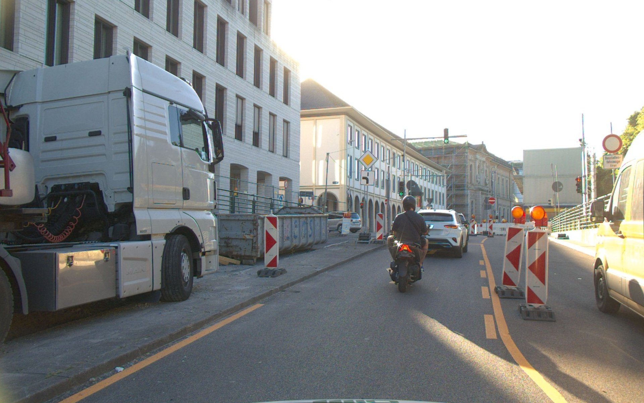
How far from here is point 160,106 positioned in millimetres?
7952

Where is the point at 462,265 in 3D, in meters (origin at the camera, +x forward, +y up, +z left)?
(14.59, -1.72, -3.63)

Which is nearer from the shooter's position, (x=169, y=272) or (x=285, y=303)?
(x=169, y=272)

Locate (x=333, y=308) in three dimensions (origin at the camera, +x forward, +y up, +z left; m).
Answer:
(8.05, -1.57, -0.09)

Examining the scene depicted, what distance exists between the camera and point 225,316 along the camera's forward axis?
727cm

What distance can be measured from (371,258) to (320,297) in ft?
23.5

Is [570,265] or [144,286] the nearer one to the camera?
[144,286]

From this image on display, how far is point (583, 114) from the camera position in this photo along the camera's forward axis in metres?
28.7

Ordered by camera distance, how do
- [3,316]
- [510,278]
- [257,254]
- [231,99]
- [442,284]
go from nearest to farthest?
[3,316] → [510,278] → [442,284] → [257,254] → [231,99]

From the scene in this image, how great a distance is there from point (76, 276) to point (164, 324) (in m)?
1.13

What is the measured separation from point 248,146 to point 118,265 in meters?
27.2

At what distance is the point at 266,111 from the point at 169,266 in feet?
95.8

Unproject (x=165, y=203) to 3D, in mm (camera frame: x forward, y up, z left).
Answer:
(7822, -65, 2342)

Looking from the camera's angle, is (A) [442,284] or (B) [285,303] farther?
(A) [442,284]

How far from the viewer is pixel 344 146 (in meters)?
53.4

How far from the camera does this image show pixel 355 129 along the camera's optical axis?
56.8m

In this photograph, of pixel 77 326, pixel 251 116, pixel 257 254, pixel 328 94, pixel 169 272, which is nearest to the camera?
pixel 77 326

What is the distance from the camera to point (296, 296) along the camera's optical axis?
9239 millimetres

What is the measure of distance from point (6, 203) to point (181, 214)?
276 cm

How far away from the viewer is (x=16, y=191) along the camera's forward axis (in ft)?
18.9

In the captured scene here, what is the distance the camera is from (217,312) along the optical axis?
282 inches

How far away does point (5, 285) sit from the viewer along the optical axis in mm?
5072

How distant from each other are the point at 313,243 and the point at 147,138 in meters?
12.1
